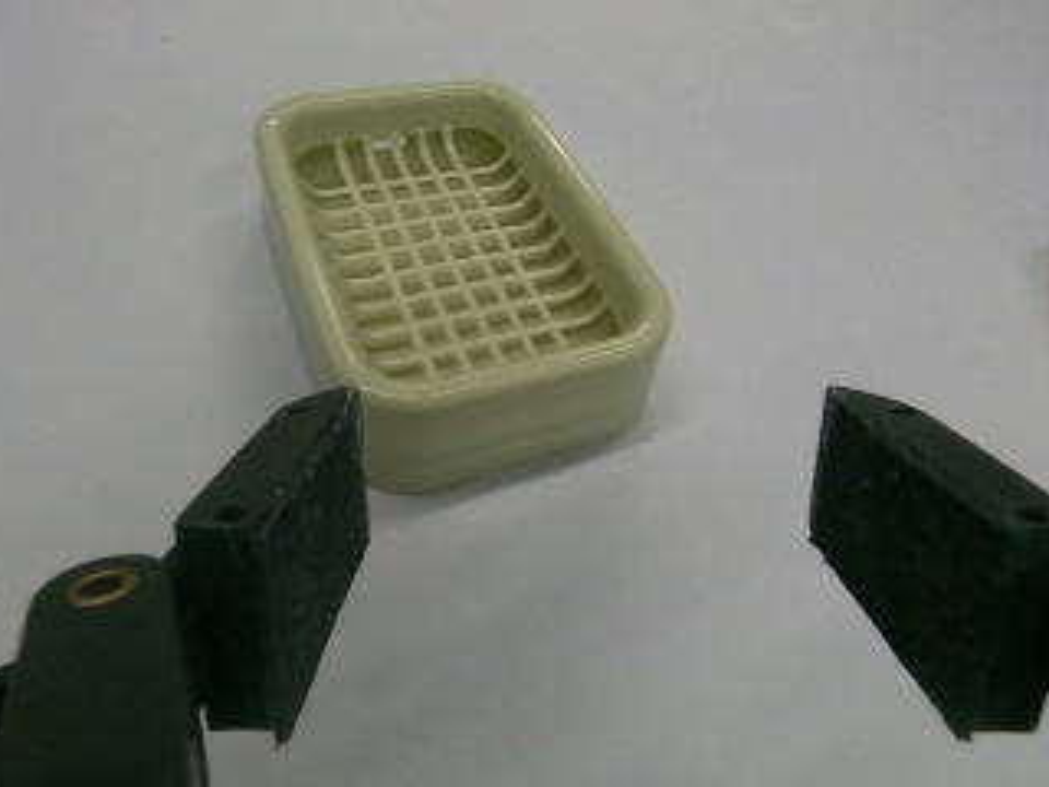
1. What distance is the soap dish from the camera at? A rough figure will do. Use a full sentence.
The camera's distance to the soap dish comes out to 198 mm.
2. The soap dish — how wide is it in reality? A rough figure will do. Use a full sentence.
The breadth of the soap dish is about 87 mm.
